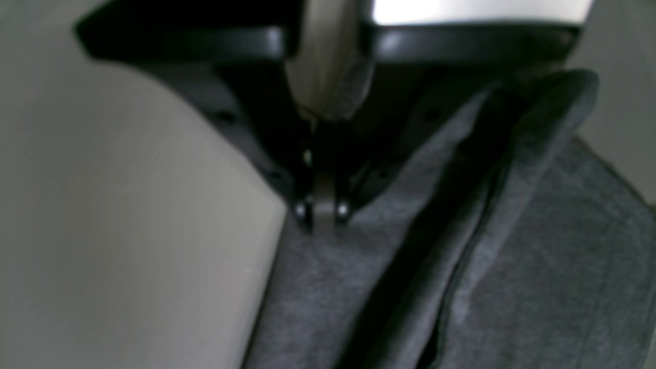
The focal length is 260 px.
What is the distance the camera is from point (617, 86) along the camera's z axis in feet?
0.616

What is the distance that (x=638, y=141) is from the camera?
19.4 cm

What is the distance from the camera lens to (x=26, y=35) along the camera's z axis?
0.297 feet

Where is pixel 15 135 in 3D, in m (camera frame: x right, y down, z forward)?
(-0.107, -0.016, 0.089)

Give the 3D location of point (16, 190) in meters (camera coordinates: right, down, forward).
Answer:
(-0.106, 0.003, 0.090)

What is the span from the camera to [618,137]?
186 mm

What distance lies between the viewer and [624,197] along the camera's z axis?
6.79 inches

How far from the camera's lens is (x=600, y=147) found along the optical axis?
0.179 meters

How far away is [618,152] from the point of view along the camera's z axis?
0.186 metres

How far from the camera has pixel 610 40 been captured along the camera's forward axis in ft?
0.618

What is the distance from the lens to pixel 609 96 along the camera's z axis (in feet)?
0.602
